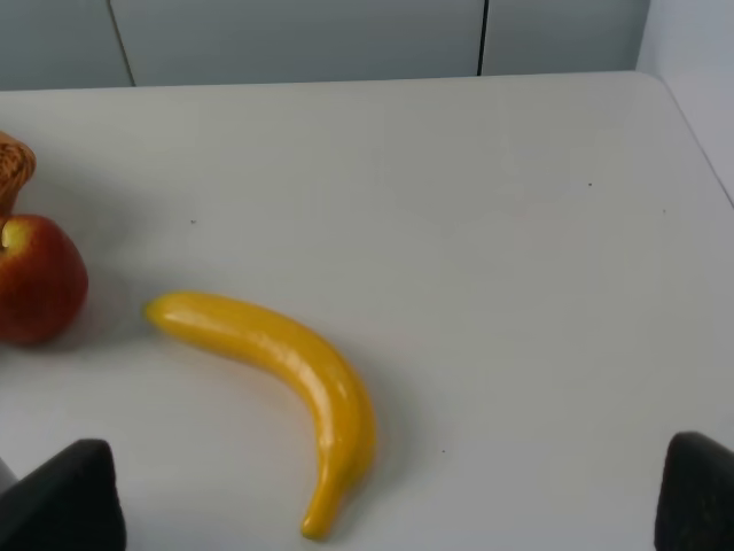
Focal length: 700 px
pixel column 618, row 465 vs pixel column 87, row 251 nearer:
pixel column 618, row 465
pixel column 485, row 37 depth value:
30.3 inches
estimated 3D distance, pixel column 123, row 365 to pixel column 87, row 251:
4.3 inches
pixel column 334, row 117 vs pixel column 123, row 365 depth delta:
6.7 inches
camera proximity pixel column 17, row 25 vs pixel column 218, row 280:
pixel column 218, row 280
